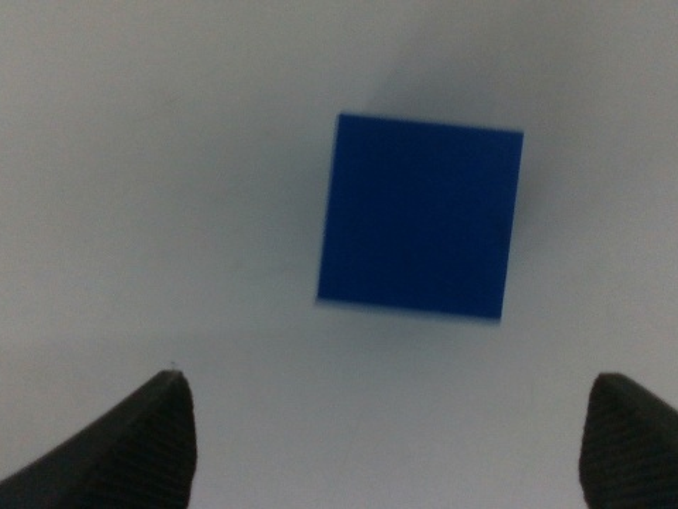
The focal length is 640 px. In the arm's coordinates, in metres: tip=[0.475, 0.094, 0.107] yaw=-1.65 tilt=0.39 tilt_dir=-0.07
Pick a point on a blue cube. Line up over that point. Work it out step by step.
Blue cube: at (420, 217)
Spot straight below the gripper: (370, 362)
Offset right in the image ≈ 0.012 m
Offset up in the image ≈ 0.044 m
Image right, in the arm's axes = (cos(yaw), sin(yaw)) = (cos(-1.65), sin(-1.65)) = (-0.079, -0.997)
Image up, in the arm's axes = (-sin(yaw), cos(yaw)) = (0.997, -0.079)
Move = offset right × image right + offset up × image up = 0.012 × (-0.079, -0.997) + 0.044 × (0.997, -0.079) = (0.043, -0.015) m
Goal = tip + move = (0.475, 0.094) + (0.043, -0.015) = (0.518, 0.079) m
Distance to move = √(0.043² + (-0.015)²) = 0.046 m
Lined up before moving (within 0.02 m)? 0.046 ≥ 0.02, so no
